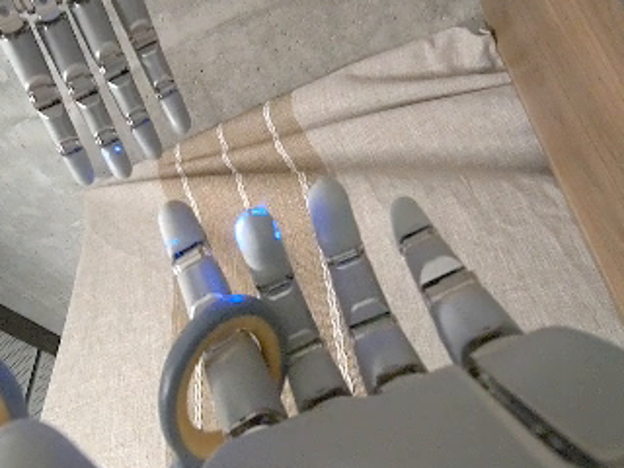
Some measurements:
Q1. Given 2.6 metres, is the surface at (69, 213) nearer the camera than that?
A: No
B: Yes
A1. B

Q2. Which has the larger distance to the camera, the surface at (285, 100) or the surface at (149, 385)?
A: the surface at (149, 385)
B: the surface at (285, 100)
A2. B

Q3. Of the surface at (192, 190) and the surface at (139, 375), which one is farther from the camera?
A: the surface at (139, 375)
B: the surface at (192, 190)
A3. B

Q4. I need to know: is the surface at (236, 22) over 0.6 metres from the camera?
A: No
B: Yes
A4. B

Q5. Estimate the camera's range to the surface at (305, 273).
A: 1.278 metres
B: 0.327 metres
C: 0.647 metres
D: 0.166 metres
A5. C

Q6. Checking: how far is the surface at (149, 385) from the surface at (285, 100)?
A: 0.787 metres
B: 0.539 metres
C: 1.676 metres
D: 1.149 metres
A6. B

